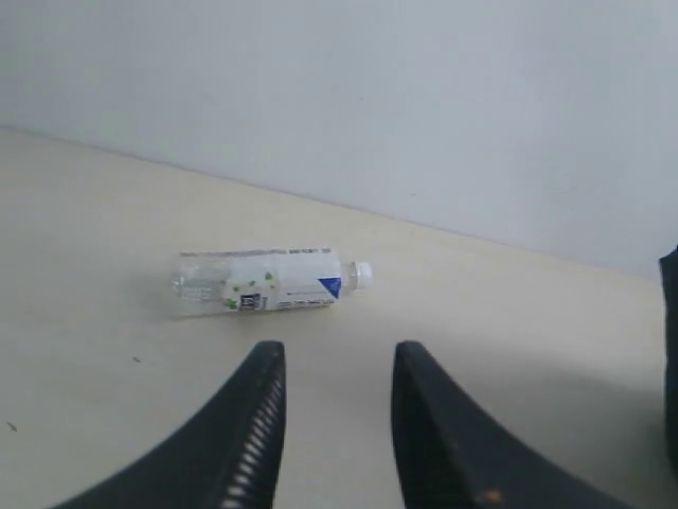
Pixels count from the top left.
Prompt: What's farther from the viewpoint: the surface at (264,369) or the surface at (560,35)?
Response: surface at (560,35)

Prompt: So is the surface at (245,117) further from the camera than 42 centimetres, would you say? Answer yes or no.
Response: yes

Prompt: Between the surface at (518,193) and the surface at (35,319), which is further from where the shot was taken?
Response: surface at (518,193)

Prompt: Where along the depth axis is the surface at (672,157), counting from the camera, in cm?
Response: 61.3

